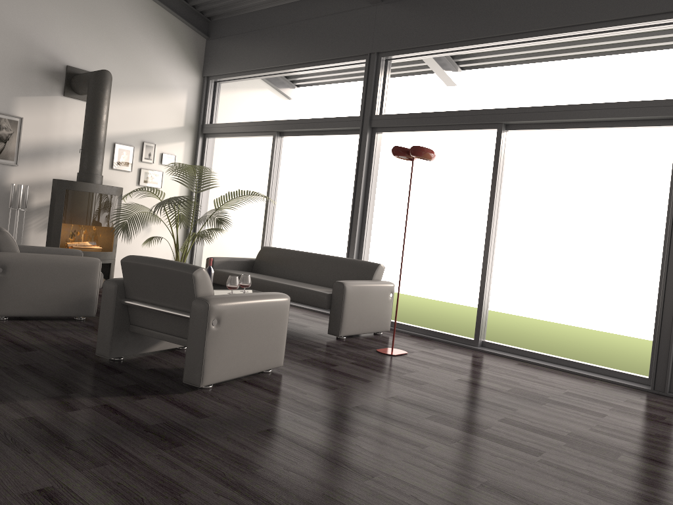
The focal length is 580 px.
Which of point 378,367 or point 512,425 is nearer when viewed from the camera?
point 512,425

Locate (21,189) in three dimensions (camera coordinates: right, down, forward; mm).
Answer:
(-3550, -453, 6560)

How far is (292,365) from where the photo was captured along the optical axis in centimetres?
424

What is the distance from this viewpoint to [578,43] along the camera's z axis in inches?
269

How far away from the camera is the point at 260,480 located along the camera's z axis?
2.31 metres

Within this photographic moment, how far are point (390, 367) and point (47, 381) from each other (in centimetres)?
240

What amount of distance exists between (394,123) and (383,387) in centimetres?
342

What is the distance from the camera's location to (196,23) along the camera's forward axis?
8619mm

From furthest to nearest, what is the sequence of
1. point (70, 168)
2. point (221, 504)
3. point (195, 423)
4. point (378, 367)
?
point (70, 168) → point (378, 367) → point (195, 423) → point (221, 504)

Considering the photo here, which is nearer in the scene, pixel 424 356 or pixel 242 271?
pixel 424 356

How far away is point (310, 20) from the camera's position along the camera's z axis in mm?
7372

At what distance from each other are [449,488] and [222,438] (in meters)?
1.04

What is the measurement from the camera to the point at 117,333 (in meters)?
3.77

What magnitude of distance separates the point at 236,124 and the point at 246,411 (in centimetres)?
578

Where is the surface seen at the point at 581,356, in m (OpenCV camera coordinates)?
(2.48, 1.28, 5.90)

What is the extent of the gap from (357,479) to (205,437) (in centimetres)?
75

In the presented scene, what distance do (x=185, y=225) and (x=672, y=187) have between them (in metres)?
6.21

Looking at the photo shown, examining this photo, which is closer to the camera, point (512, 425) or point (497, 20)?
point (512, 425)

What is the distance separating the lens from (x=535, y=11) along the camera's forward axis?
545 centimetres

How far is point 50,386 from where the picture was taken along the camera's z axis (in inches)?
125

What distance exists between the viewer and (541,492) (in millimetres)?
2492

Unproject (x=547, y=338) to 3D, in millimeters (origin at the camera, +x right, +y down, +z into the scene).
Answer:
(2491, 1281, 6886)

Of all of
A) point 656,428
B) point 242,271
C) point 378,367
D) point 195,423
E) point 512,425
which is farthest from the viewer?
point 242,271
